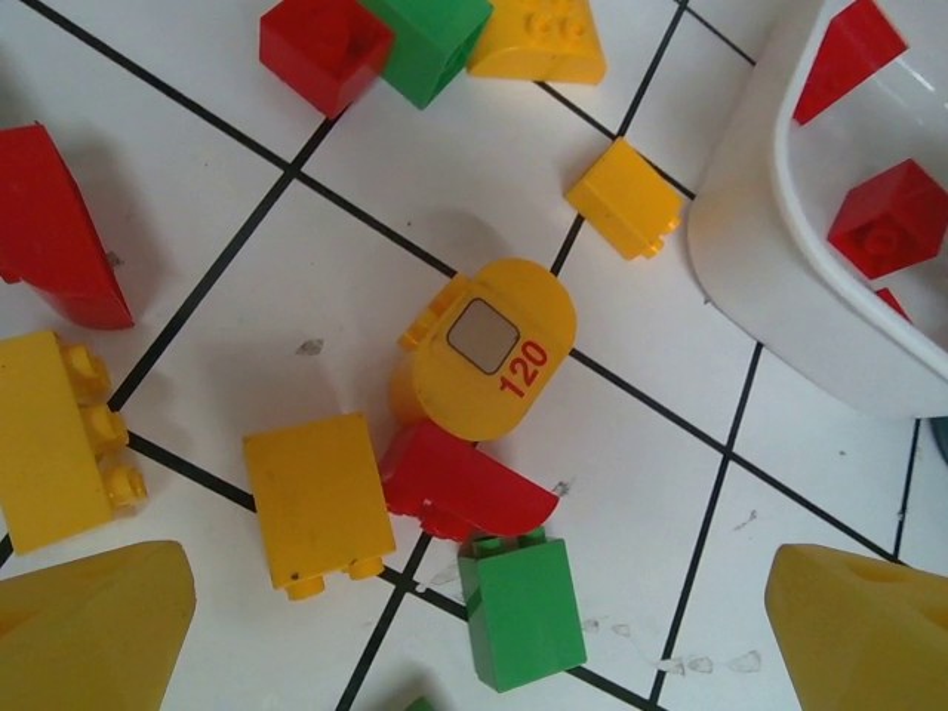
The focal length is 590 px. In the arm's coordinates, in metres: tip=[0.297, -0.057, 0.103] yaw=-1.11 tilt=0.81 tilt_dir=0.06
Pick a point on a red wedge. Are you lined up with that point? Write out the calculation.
Red wedge: at (454, 491)
Going straight down, the gripper lands at: (382, 551)
Gap right in the image ≈ 0.019 m
Gap up in the image ≈ 0.016 m
Image right, in the arm's axes = (cos(yaw), sin(yaw)) = (cos(-1.11), sin(-1.11)) = (0.445, -0.896)
Image up, in the arm's axes = (-sin(yaw), cos(yaw)) = (0.896, 0.445)
Move = gap right × image right + gap up × image up = 0.019 × (0.445, -0.896) + 0.016 × (0.896, 0.445) = (0.023, -0.010) m
Target = tip + move = (0.297, -0.057) + (0.023, -0.010) = (0.320, -0.067) m
Length of the move = √(0.023² + (-0.010)²) = 0.025 m
Lined up (within 0.02 m)? 0.025 ≥ 0.02, so no
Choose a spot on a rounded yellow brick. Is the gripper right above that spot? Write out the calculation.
Rounded yellow brick: at (483, 365)
Going straight down, the gripper lands at: (382, 551)
Gap right in the image ≈ 0.027 m
Gap up in the image ≈ 0.052 m
Image right, in the arm's axes = (cos(yaw), sin(yaw)) = (cos(-1.11), sin(-1.11)) = (0.445, -0.896)
Image up, in the arm's axes = (-sin(yaw), cos(yaw)) = (0.896, 0.445)
Move = gap right × image right + gap up × image up = 0.027 × (0.445, -0.896) + 0.052 × (0.896, 0.445) = (0.059, -0.001) m
Target = tip + move = (0.297, -0.057) + (0.059, -0.001) = (0.356, -0.058) m
Length of the move = √(0.059² + (-0.001)²) = 0.059 m
Lined up (within 0.02 m)? 0.059 ≥ 0.02, so no
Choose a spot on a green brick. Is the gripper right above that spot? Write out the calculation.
Green brick: at (522, 611)
Going straight down, the gripper lands at: (382, 551)
Gap right in the image ≈ 0.047 m
Gap up in the image ≈ -0.019 m
Image right, in the arm's axes = (cos(yaw), sin(yaw)) = (cos(-1.11), sin(-1.11)) = (0.445, -0.896)
Image up, in the arm's axes = (-sin(yaw), cos(yaw)) = (0.896, 0.445)
Move = gap right × image right + gap up × image up = 0.047 × (0.445, -0.896) + (-0.019) × (0.896, 0.445) = (0.004, -0.051) m
Target = tip + move = (0.297, -0.057) + (0.004, -0.051) = (0.301, -0.108) m
Length of the move = √(0.004² + (-0.051)²) = 0.051 m
Lined up (within 0.02 m)? 0.051 ≥ 0.02, so no
